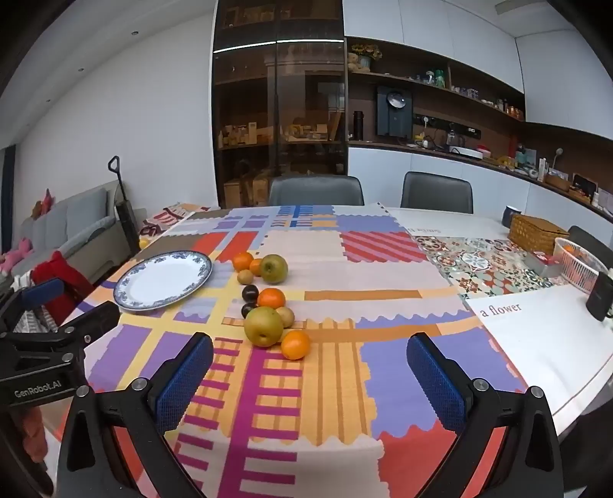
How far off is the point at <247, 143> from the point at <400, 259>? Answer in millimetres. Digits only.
1307

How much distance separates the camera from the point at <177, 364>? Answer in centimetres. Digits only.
7.5

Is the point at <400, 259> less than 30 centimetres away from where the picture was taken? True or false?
false

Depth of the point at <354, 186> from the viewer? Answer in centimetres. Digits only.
89.4

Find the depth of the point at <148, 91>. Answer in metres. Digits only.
1.241

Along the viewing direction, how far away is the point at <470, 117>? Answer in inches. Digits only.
53.5

